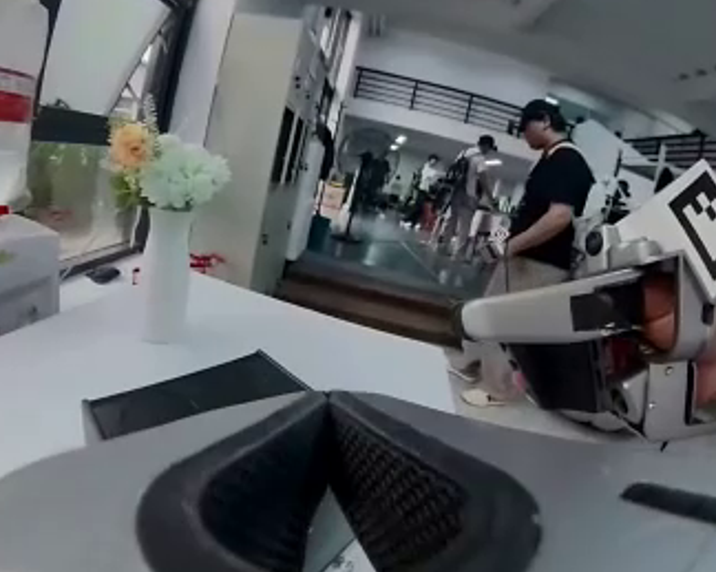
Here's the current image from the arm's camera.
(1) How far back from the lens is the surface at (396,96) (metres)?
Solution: 4.227 metres
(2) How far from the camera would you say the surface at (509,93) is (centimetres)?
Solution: 418.7 centimetres
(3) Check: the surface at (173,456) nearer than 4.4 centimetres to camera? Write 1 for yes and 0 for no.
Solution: 0
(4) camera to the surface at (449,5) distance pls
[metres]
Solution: 2.280 metres
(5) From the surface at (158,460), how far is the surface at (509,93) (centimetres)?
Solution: 547.8 centimetres
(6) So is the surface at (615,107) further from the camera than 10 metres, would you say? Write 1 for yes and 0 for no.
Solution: 0
